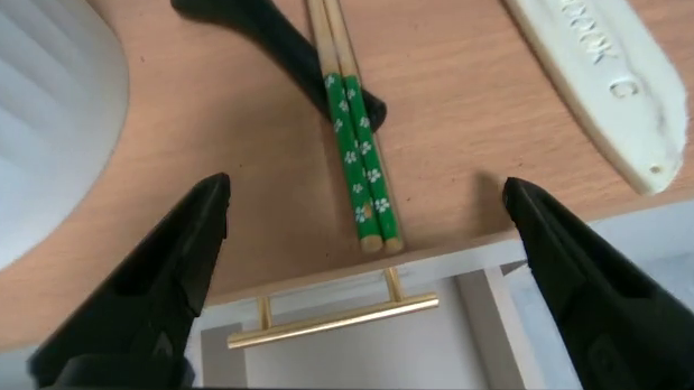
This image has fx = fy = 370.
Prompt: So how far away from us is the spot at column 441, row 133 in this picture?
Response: 0.152 m

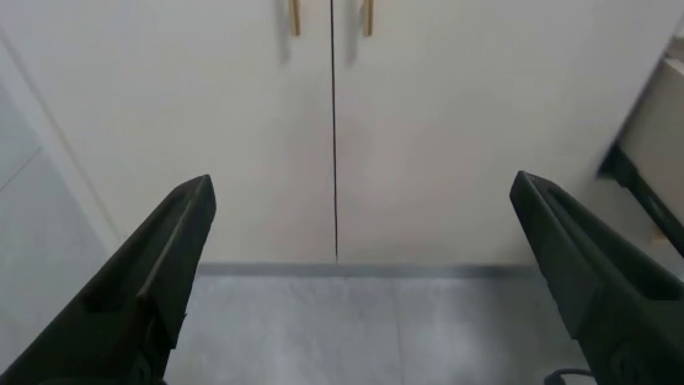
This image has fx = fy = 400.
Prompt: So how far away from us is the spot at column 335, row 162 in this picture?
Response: 0.624 m

